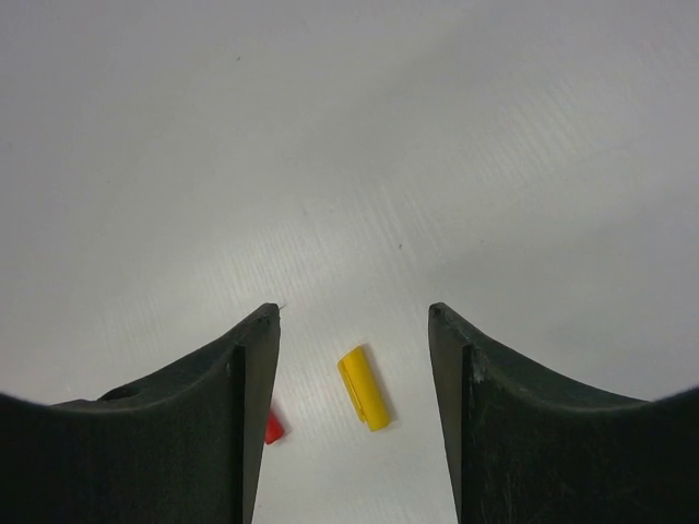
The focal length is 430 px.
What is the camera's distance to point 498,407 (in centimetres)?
7.6

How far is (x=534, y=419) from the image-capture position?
61 millimetres

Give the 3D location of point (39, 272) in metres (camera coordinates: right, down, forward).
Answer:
(-0.248, 0.004, 0.331)

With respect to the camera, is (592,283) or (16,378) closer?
(592,283)

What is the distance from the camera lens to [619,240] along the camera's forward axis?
183 mm

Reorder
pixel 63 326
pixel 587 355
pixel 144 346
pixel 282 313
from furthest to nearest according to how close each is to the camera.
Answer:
pixel 63 326 → pixel 144 346 → pixel 282 313 → pixel 587 355

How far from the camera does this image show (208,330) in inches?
10.41

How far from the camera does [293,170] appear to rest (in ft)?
0.817

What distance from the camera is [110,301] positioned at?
29.9 cm

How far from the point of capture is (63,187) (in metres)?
0.327

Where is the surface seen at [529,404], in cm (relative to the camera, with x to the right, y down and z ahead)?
(2.6, 2.0, 6.3)

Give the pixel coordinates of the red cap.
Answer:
(272,427)

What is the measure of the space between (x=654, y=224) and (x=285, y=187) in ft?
0.604

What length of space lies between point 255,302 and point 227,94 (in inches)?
5.29

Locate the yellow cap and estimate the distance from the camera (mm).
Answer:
(364, 386), 216 mm

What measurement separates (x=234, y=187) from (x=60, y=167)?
0.562 feet

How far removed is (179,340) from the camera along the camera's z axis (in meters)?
0.272

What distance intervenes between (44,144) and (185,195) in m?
0.161

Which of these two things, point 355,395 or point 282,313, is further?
point 282,313
